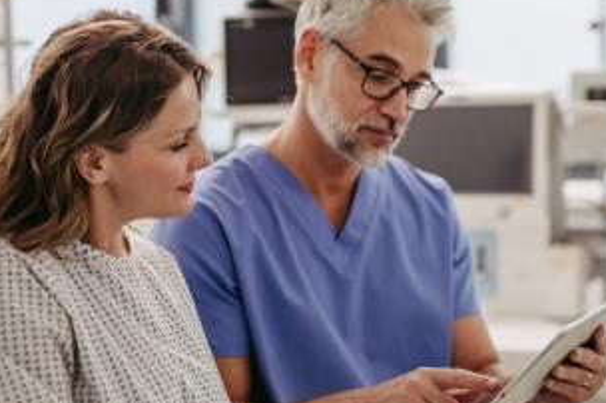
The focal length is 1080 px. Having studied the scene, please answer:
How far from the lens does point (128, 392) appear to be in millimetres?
1104

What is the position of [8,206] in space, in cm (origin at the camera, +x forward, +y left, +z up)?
(112, 30, -1)

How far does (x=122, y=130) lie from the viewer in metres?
1.13

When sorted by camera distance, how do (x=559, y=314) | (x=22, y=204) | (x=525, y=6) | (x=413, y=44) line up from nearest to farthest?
(x=22, y=204) → (x=413, y=44) → (x=559, y=314) → (x=525, y=6)

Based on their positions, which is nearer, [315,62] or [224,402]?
[224,402]

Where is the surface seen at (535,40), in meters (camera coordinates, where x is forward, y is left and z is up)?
(3.58, -0.76, 0.53)

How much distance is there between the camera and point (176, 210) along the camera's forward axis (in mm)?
1200

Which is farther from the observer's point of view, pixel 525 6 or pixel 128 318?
pixel 525 6

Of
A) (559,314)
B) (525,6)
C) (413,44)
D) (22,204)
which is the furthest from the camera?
(525,6)

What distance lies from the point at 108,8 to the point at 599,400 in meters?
1.46

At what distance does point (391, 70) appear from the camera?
1.52 meters

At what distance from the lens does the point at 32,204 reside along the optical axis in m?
1.12

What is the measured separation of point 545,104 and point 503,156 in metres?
0.15

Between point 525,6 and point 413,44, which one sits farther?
point 525,6

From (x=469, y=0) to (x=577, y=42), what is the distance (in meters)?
0.38

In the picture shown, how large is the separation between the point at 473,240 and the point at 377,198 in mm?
980

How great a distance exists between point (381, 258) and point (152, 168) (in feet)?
1.67

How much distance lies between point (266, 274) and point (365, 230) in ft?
0.61

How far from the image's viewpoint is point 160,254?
1316mm

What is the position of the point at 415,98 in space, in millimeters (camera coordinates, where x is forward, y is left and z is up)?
(1584, -164, 150)

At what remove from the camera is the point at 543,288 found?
8.19 feet

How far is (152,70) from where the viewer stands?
1143 millimetres

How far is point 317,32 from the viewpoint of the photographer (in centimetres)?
155
